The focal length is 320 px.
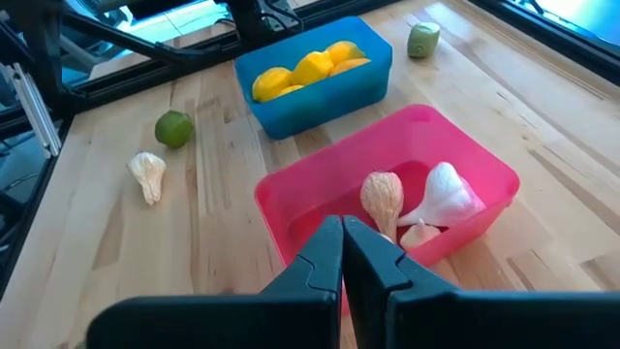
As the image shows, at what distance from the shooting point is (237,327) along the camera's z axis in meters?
0.04

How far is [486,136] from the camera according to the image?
1.129 ft

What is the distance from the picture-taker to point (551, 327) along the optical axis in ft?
0.12

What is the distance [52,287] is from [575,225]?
515mm

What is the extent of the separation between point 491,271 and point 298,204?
0.18m

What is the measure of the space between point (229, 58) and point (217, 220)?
1.167 ft

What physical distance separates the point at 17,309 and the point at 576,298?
46.5 cm

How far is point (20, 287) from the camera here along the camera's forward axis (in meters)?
0.34

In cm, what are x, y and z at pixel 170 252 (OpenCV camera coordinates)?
(-15.4, 8.2, 33.2)

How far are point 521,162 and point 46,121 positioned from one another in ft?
2.21

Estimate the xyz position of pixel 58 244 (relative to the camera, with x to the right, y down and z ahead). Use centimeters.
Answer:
(-30.9, 8.3, 37.2)

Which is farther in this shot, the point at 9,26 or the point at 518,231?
the point at 9,26

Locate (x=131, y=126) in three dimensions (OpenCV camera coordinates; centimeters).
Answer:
(-29.9, -7.8, 50.3)

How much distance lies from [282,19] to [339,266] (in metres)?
0.59

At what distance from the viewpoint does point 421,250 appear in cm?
22.1

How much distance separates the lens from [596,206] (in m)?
0.27

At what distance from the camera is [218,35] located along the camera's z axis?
0.61 meters

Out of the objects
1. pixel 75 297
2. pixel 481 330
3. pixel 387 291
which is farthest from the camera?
pixel 75 297

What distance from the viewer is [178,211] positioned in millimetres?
367

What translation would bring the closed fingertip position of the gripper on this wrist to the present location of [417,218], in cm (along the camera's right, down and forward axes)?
(7.8, 2.0, 16.9)

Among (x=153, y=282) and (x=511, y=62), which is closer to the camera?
(x=153, y=282)

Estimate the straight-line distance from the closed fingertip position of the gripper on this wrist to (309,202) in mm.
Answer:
211

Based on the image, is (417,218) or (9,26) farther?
(9,26)

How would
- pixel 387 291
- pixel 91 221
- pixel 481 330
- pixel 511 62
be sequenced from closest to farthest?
pixel 481 330 → pixel 387 291 → pixel 91 221 → pixel 511 62

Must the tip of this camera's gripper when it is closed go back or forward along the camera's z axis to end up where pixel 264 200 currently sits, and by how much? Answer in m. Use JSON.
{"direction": "forward", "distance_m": 0.169}

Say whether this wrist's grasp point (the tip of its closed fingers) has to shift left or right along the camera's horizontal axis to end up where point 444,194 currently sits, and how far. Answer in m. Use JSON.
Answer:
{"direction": "right", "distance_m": 0.093}

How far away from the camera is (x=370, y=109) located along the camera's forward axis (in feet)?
1.35
